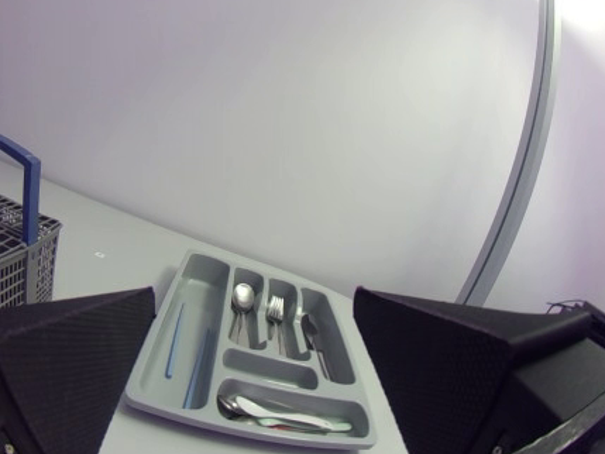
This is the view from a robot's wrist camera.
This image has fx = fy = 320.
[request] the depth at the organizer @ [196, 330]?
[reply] 17.3 inches
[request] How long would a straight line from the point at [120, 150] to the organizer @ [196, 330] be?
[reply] 21.5 inches
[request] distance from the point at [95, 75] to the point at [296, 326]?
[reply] 31.0 inches
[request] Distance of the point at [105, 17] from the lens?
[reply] 23.7 inches
